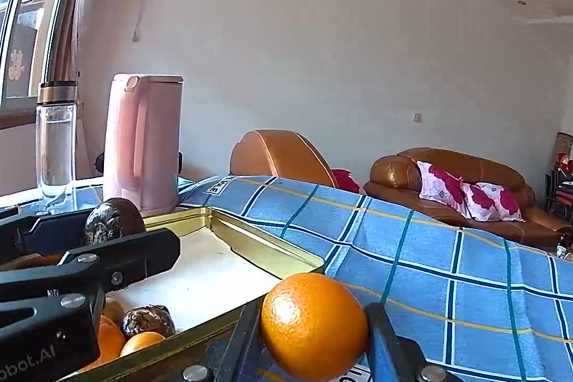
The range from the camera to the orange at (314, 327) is 0.097 m.
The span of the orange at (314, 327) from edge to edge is 0.034 m.
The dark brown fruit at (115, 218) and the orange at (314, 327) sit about 0.093 m from each other.
